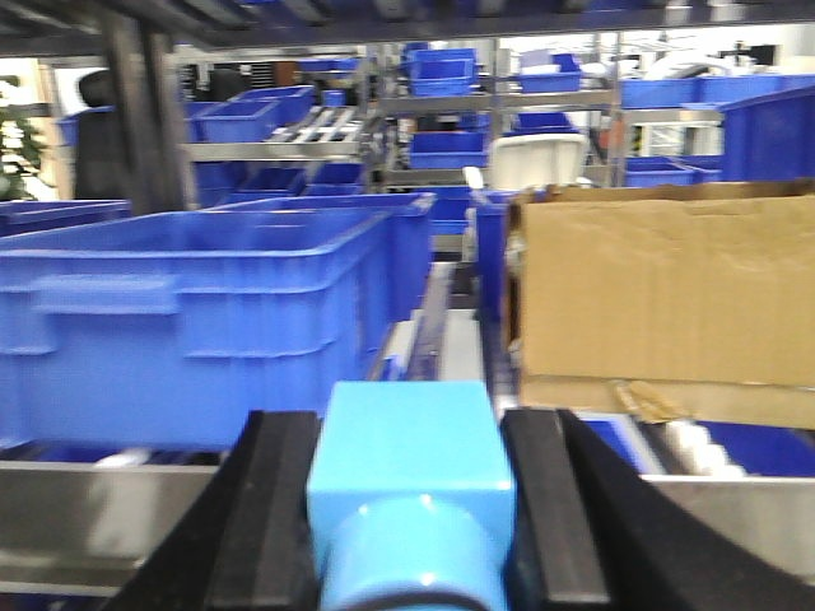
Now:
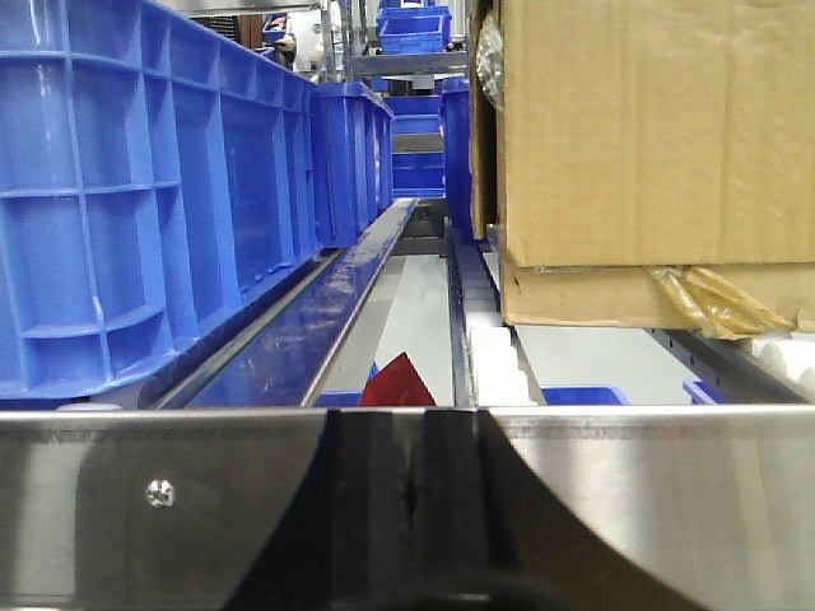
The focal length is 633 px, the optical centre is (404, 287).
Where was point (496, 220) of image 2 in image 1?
[516, 342]
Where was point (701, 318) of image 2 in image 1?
[635, 410]
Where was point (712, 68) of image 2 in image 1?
[641, 270]
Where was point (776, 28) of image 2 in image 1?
[677, 252]
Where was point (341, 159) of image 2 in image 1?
[403, 258]
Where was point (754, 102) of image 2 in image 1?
[666, 290]
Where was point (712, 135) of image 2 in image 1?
[642, 307]
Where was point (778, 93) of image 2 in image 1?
[679, 286]
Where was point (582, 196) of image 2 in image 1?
[567, 337]
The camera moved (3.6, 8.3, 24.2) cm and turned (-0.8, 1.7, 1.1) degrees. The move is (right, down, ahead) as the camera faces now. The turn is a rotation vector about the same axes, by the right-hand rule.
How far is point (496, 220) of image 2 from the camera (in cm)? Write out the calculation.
In image 1: (516, 342)
Lens distortion: small
With the camera's turn undone = (516, 342) rotated by (0.8, -1.7, -1.1) degrees = (498, 331)
Disparity in y = 331 - 220 = 111 px
Pixels from centre = 331 - 287 = 44 px
Depth = (focal length × move down - pixels from centre × move ahead) / disparity = (633 × 8.3 - 44 × 24.2) / 111 = (5253.9 - 1064.8) / 111 = 4189.1 / 111 = 37.7 cm
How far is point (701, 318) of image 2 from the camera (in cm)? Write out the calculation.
In image 1: (635, 410)
Lens distortion: small
With the camera's turn undone = (635, 410) rotated by (0.8, -1.7, -1.1) degrees = (616, 395)
Disparity in x = 616 - 701 = -85 px
Pixels from centre = 616 - 404 = 212 px
Depth = (focal length × move right - pixels from centre × move ahead) / disparity = (633 × 3.6 - 212 × 24.2) / (-85) = (2278.8 - 5130.4) / (-85) = -2851.6 / (-85) = 33.5 cm
